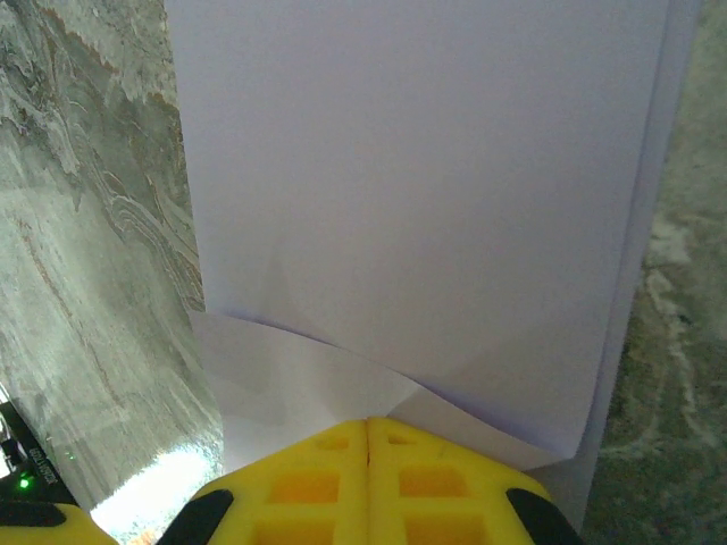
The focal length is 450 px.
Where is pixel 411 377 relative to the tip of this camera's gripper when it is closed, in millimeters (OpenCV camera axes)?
(8, -16, -9)

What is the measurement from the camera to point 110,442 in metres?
0.227

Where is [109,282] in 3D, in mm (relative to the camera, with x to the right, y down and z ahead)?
(-98, 4, 170)

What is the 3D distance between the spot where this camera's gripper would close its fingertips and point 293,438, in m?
0.031

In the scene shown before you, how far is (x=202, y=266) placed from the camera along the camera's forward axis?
0.121 m

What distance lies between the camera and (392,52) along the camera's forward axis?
0.228 feet

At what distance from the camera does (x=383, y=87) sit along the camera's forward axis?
0.072 m

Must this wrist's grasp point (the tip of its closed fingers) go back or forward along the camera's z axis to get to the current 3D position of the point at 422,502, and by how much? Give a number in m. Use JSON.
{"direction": "back", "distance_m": 0.033}

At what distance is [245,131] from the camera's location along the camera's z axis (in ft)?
0.315

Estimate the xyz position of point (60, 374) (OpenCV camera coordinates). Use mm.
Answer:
(-178, 59, 257)

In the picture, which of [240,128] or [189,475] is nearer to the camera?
[240,128]

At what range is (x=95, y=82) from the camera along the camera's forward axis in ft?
0.443

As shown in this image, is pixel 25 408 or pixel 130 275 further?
pixel 25 408

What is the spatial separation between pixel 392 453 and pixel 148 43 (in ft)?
0.371

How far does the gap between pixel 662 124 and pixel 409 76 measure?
0.117 ft

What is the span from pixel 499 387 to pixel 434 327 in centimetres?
1.5

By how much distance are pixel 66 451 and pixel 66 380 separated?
0.088 m

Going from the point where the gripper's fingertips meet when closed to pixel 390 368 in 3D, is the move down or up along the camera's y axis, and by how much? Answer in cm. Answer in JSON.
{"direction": "up", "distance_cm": 1.7}

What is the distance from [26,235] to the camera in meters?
0.228

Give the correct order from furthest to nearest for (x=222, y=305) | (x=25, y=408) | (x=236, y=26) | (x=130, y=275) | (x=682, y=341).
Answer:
(x=25, y=408)
(x=130, y=275)
(x=222, y=305)
(x=236, y=26)
(x=682, y=341)

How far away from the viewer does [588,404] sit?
63 mm

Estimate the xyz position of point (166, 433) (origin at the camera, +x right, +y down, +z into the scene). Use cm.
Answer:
(-7.8, 6.3, 17.2)

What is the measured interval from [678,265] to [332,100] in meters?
0.059

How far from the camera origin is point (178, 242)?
127 millimetres

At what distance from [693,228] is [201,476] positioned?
6.61 inches

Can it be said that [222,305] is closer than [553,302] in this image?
No

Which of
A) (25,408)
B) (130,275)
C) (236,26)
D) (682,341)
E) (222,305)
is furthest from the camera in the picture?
(25,408)
